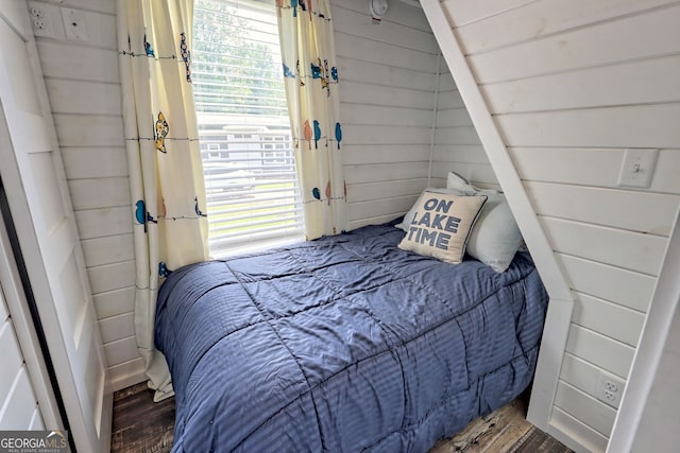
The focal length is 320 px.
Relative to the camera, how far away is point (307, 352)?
102cm

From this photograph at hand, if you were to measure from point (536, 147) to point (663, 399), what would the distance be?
109 cm

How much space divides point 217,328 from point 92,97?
45.5 inches

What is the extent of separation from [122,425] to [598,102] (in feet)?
7.63

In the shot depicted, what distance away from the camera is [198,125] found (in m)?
1.67

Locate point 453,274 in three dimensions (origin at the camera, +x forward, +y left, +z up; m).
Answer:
(1.57, -0.56, -0.24)

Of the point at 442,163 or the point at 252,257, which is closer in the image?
the point at 252,257

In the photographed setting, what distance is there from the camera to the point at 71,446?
3.46 ft

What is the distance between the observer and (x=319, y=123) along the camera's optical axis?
1.91m

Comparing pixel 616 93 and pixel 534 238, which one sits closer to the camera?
pixel 616 93

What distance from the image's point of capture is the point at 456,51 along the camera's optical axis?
4.14ft

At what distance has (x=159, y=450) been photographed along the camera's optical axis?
137cm

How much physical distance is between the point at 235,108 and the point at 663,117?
5.89 feet

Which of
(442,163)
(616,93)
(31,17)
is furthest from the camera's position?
(442,163)

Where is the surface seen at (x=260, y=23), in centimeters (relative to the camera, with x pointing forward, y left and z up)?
(177, 44, 113)

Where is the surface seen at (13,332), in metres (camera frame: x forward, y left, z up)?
(0.82, 0.84, -0.27)

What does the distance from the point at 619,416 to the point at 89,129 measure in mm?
1892

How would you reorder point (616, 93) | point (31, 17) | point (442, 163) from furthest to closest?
point (442, 163) > point (31, 17) > point (616, 93)

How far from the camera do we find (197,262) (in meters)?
1.70

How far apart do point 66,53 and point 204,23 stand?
0.62 meters

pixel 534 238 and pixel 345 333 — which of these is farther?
pixel 534 238

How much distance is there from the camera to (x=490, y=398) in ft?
4.70

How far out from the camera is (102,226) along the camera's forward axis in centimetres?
151
